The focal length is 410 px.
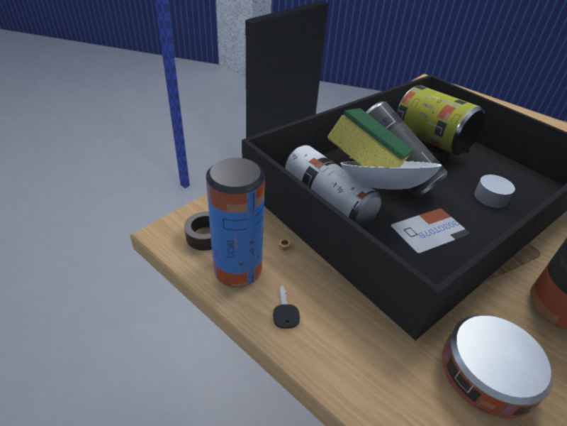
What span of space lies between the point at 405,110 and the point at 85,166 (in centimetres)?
193.7

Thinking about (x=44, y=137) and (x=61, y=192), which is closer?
(x=61, y=192)

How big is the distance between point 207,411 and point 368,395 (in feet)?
3.35

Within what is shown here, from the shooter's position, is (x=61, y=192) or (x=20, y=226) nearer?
(x=20, y=226)

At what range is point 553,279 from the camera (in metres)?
0.41

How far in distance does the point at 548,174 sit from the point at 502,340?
372 mm

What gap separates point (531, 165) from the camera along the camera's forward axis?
63.5cm

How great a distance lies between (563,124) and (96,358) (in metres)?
1.43

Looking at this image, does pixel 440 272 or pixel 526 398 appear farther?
pixel 440 272

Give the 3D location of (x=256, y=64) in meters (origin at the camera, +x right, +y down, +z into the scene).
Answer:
(-0.110, -0.595, 1.640)

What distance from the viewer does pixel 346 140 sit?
1.586ft

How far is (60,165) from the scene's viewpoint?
2.12m

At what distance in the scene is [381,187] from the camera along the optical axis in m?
0.46

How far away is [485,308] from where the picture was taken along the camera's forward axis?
433 mm

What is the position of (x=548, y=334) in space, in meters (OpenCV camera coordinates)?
(0.268, 0.123, 0.412)

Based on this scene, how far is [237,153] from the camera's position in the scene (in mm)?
2300

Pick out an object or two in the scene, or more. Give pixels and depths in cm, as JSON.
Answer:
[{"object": "bowl", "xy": [391, 175], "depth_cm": 43.2}, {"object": "cap", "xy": [494, 191], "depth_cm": 54.8}, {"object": "can", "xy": [334, 184], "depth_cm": 50.0}]

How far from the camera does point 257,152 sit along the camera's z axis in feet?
1.64
